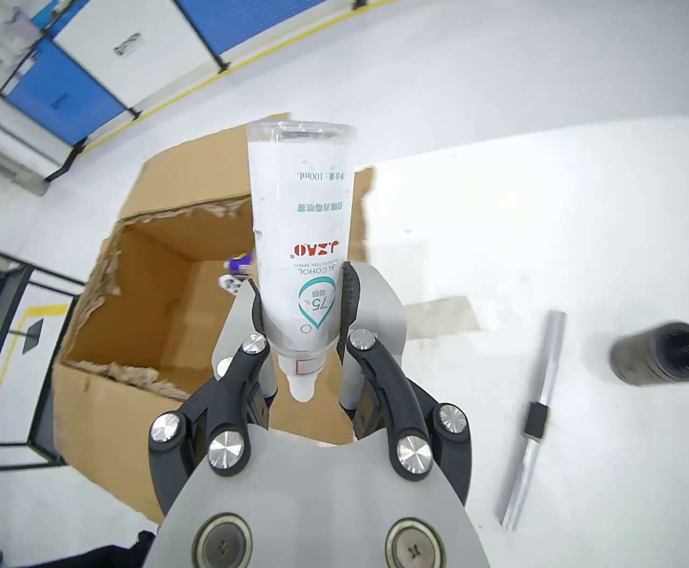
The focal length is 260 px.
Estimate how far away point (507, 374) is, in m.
0.278
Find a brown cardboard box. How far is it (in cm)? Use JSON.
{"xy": [152, 310], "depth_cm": 44.9}
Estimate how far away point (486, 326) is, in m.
0.303
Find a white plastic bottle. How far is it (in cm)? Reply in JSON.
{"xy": [300, 164], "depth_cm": 7.7}
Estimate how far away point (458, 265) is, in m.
0.343
